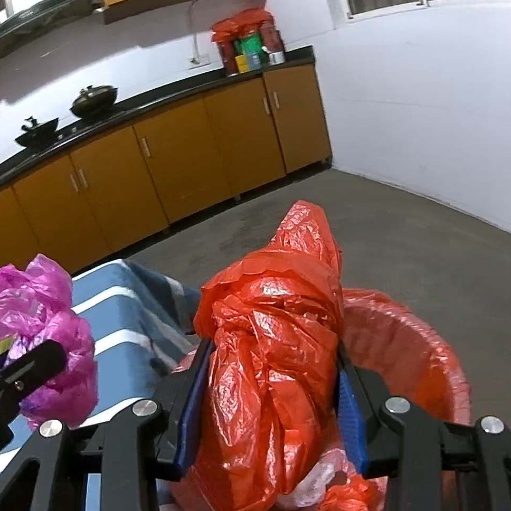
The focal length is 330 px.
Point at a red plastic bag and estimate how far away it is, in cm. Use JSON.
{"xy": [271, 312], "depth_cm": 10.8}
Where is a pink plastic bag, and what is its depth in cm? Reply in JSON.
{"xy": [27, 304], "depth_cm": 15.5}
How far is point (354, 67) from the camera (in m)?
1.487
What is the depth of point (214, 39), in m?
1.820
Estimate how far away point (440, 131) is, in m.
1.229
